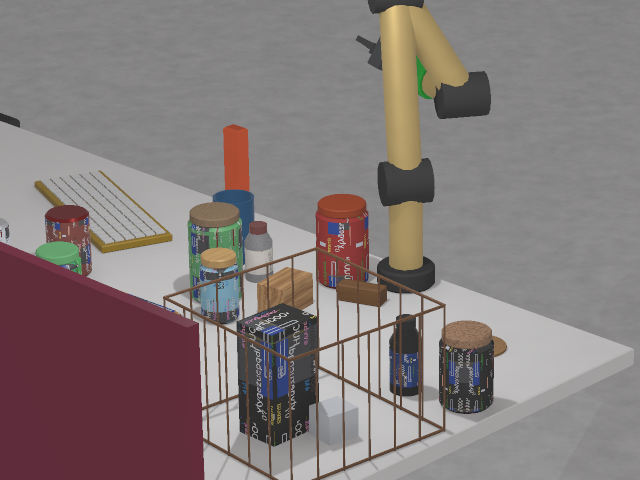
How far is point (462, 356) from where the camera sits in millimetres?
3746

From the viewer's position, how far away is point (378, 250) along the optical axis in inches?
247.98

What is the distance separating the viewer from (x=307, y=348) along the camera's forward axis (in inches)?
145.30

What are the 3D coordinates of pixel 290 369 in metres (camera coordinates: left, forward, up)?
(0.042, 3.676, -0.186)

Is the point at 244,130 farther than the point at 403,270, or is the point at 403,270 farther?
the point at 244,130

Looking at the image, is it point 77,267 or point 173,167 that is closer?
point 77,267

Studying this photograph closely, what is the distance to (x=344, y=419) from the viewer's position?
3592mm

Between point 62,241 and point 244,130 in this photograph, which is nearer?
point 62,241

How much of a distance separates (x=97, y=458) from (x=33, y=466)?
157mm

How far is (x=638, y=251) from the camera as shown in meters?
6.267

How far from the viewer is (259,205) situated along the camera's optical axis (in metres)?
6.596

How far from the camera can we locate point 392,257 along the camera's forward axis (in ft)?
13.833

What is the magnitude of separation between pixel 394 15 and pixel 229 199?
1.541 feet

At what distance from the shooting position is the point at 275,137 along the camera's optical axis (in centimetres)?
707.9

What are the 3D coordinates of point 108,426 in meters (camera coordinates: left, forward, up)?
(0.284, 3.441, -0.251)

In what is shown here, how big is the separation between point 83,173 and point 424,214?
193.9cm

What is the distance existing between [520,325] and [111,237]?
77.2 cm
